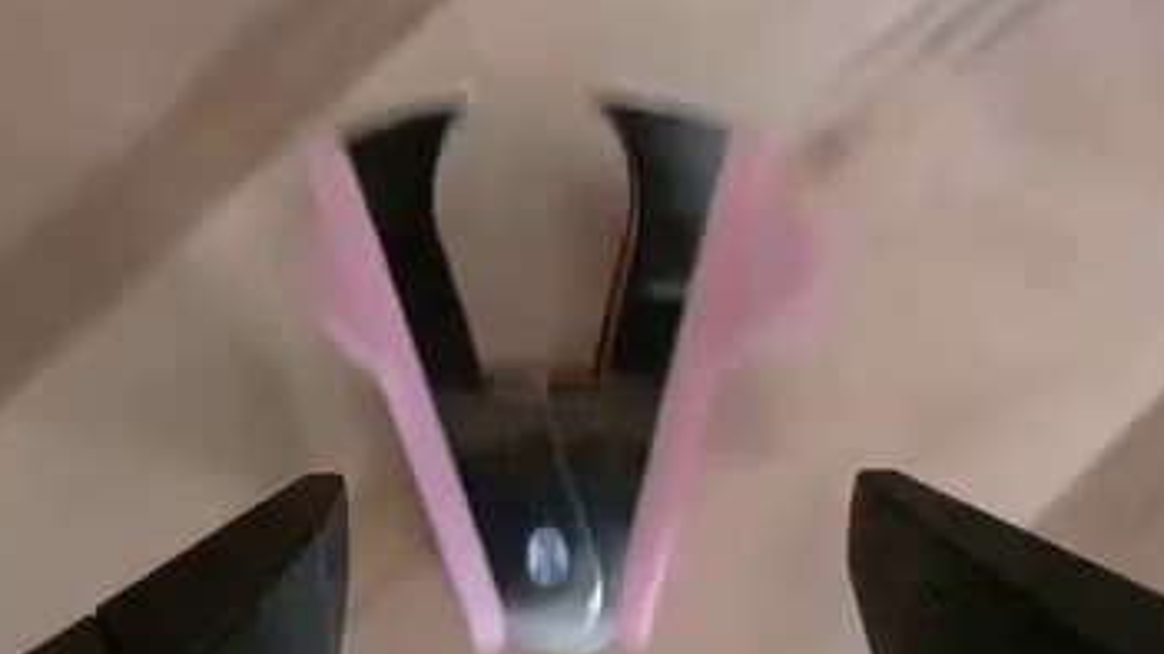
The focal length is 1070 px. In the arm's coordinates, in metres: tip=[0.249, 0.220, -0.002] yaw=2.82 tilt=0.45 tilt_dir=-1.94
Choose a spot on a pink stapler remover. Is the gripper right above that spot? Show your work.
Pink stapler remover: pixel (555, 409)
Going straight down, the gripper lands at: (614, 506)
Error right in the image ≈ -0.006 m
Error up in the image ≈ 0.009 m
Image right, in the arm's axes = (cos(yaw), sin(yaw)) = (cos(2.82), sin(2.82)) = (-0.949, 0.316)
Image up, in the arm's axes = (-sin(yaw), cos(yaw)) = (-0.316, -0.949)
Move = error right · image right + error up · image up = -0.006 · (-0.949, 0.316) + 0.009 · (-0.316, -0.949) = (0.003, -0.010) m
Target = tip + move = (0.249, 0.220) + (0.003, -0.010) = (0.252, 0.210) m
Distance to move = √(0.003² + (-0.010)²) = 0.010 m
Lined up (within 0.02 m)? 0.010 < 0.02, so yes
